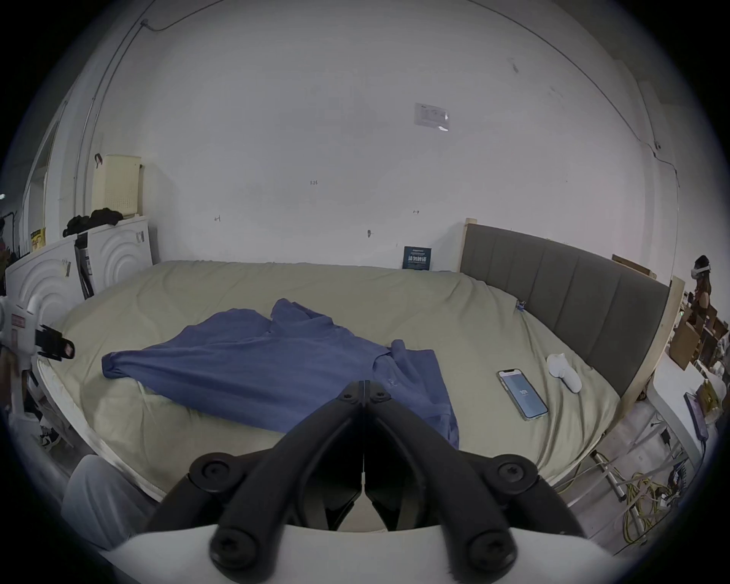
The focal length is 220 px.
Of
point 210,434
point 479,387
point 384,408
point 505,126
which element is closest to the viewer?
point 384,408

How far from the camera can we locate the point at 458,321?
59.8 centimetres

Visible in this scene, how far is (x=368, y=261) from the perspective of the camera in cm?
131.7

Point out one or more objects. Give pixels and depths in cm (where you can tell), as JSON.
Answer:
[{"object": "dark card", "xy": [417, 256], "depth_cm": 132.0}, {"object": "phone", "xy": [521, 400], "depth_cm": 32.5}, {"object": "grey headboard", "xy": [573, 283]}, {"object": "blue short-sleeved shirt", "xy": [276, 371]}]

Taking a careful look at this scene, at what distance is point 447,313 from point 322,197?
0.943 metres

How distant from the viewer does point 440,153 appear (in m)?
1.075

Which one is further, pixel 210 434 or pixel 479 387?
pixel 479 387

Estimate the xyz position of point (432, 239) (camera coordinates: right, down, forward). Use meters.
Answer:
(0.422, -0.331, 1.282)

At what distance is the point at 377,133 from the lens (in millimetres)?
1022

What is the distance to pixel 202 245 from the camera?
47.09 inches

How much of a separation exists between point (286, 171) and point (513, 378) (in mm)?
1380

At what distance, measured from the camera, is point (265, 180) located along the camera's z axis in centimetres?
108.7

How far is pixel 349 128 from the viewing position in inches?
39.49

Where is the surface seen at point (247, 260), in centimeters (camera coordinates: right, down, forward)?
(-76.1, -20.6, 125.7)

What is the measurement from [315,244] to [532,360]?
1.193 meters

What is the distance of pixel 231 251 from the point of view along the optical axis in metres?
1.229

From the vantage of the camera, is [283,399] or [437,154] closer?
[283,399]

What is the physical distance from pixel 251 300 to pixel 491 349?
71.3 cm
